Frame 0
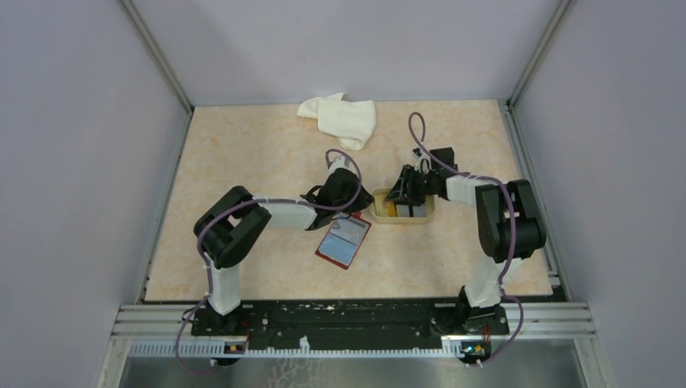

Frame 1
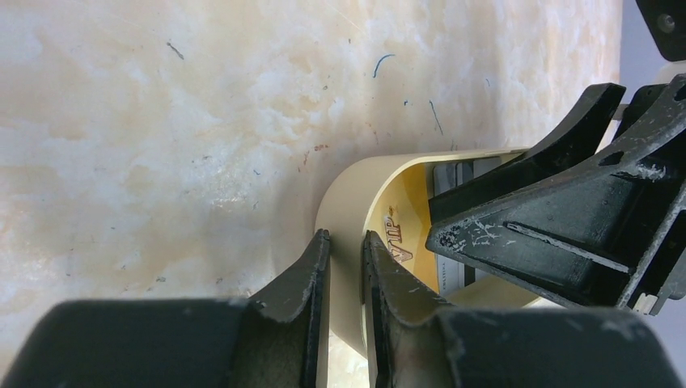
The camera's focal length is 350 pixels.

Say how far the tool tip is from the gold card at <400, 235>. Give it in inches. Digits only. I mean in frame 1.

2.0

